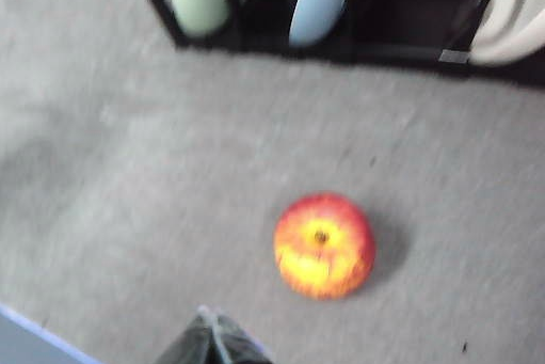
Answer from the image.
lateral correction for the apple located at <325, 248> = right
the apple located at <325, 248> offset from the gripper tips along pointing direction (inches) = 7
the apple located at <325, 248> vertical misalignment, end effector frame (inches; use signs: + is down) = 2
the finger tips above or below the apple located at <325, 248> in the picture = below
